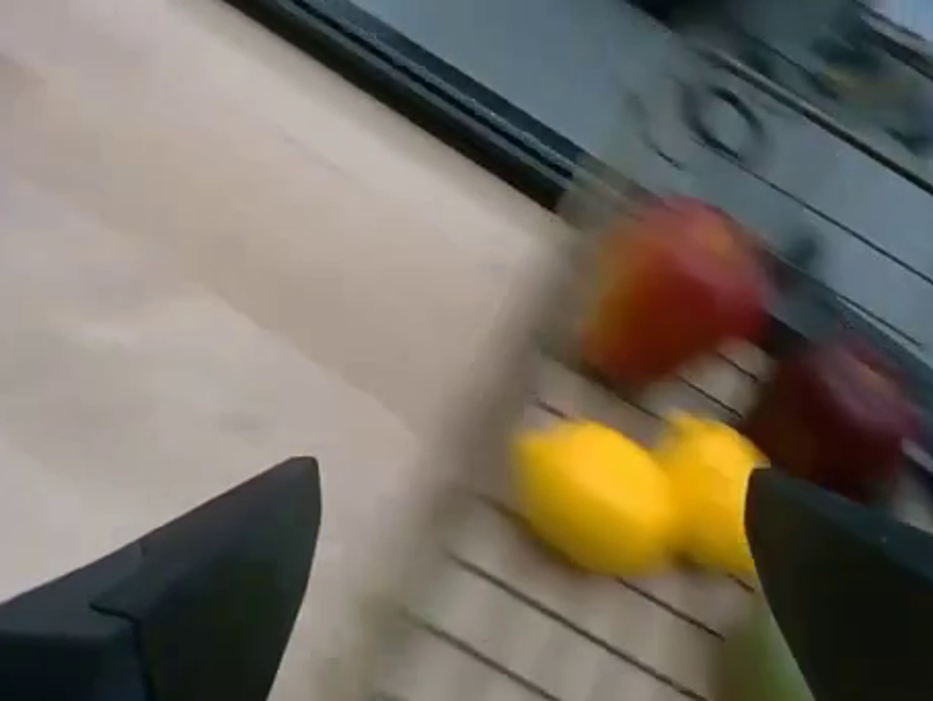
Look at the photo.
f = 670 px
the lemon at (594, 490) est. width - 5.8 centimetres
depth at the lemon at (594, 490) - 25.7 centimetres
